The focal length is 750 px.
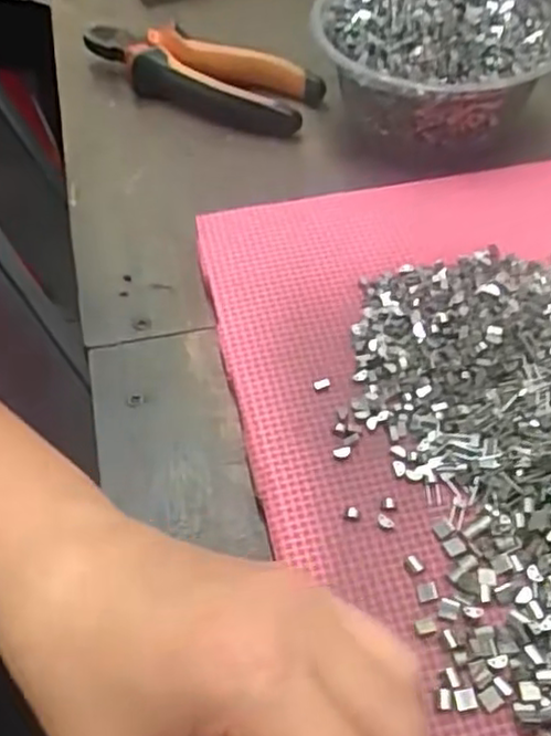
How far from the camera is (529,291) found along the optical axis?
0.312m

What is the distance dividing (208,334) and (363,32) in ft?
0.587

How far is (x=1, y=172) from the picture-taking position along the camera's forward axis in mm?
1032

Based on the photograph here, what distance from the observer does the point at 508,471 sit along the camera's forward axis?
0.880 ft

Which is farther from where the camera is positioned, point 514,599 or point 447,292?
point 447,292

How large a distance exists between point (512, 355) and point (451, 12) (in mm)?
197

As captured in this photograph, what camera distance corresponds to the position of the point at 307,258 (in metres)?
0.360

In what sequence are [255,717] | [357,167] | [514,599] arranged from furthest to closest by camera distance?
[357,167], [514,599], [255,717]

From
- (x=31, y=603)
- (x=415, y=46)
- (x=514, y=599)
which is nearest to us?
(x=31, y=603)

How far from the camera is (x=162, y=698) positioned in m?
0.170

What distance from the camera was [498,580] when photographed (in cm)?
24.8

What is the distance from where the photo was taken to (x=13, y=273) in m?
0.686

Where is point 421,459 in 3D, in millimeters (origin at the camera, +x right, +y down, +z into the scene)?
(56, 35, 280)

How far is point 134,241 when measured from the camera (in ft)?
1.314

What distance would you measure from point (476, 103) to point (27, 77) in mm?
812

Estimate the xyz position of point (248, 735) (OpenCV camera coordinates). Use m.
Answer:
(-0.006, 0.084, 0.164)

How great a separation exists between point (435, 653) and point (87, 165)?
332mm

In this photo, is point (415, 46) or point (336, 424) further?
point (415, 46)

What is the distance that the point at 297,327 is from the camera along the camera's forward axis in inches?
12.98

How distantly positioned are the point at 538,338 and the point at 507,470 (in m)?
0.061

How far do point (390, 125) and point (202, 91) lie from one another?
124 millimetres

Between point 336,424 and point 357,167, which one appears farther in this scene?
point 357,167

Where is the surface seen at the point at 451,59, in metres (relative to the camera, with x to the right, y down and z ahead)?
(0.086, -0.149, 0.381)
